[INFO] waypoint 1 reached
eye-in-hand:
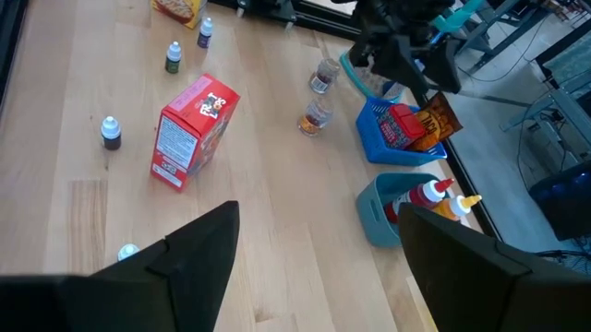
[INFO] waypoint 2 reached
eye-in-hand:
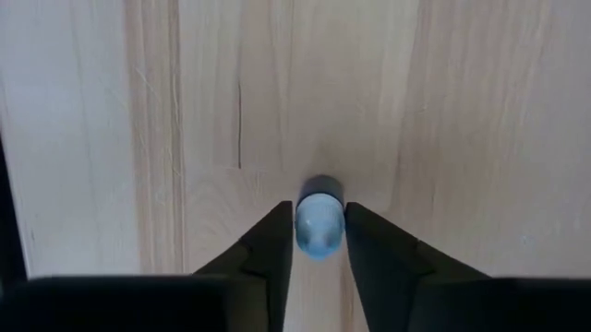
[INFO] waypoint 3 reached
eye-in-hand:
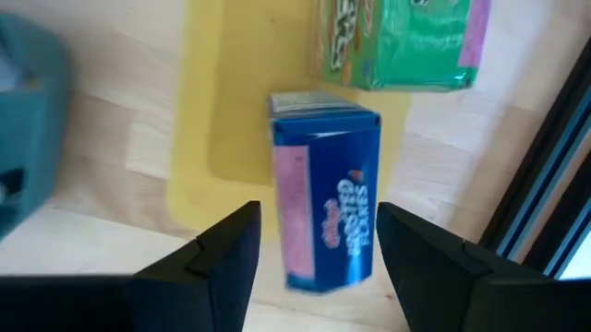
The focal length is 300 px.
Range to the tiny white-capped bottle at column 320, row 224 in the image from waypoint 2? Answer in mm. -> 97 mm
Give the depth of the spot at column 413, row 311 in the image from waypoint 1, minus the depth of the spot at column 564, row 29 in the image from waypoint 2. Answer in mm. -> 306 mm
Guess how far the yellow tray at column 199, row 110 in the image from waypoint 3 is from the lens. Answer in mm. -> 222 mm
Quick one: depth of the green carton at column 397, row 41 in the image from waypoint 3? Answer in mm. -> 100 mm
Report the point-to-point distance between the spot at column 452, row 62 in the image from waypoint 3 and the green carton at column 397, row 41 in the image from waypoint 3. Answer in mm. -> 21 mm
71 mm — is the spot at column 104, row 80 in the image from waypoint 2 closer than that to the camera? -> No
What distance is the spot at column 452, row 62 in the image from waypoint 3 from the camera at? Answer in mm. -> 102 mm
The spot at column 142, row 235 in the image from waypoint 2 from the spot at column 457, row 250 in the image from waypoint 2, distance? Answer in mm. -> 149 mm
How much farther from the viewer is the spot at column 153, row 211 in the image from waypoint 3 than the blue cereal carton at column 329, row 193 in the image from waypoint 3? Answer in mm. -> 135 mm
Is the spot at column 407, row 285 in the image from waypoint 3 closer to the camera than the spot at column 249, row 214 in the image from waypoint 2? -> Yes
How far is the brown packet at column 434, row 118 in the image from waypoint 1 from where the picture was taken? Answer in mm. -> 515 mm
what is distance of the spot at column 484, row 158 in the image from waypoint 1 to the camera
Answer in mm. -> 2479 mm
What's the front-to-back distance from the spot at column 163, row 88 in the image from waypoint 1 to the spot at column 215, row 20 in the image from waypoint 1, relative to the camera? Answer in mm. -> 121 mm
